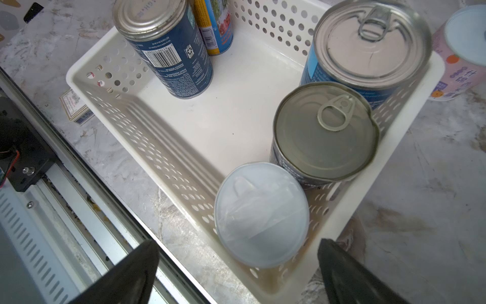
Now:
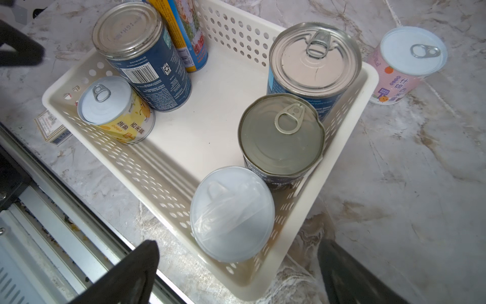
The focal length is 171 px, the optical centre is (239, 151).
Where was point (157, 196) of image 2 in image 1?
[178, 186]
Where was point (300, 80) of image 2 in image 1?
[350, 67]
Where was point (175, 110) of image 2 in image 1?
[195, 97]
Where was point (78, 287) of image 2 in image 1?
[99, 265]
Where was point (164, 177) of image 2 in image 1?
[184, 165]
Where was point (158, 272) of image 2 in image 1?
[174, 260]
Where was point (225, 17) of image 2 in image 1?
out of view
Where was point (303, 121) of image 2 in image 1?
[353, 117]
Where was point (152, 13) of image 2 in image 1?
out of view
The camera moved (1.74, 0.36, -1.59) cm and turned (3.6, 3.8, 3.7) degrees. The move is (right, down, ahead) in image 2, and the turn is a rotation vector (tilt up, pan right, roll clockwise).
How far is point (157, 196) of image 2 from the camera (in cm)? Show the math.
Match in image 1: (178, 186)
Lens distortion: small
Corrected for the turn = (178, 186) rotated by (-3.6, -3.8, -3.7) degrees = (167, 203)
Disparity in x = 167 - 157 = 10 px
Pixels from centre = 167 - 239 = -72 px
Depth = (focal length * move right - pixels from centre * move ahead) / disparity = (171 * 1.74 - (-72) * (-1.59)) / 10 = (297.54 - 114.48) / 10 = 183.06 / 10 = 18.3 cm
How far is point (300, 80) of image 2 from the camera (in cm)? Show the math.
Match in image 1: (350, 67)
Lens distortion: small, but non-square pixels can throw off triangulation
Depth by eye: about 16.1 cm
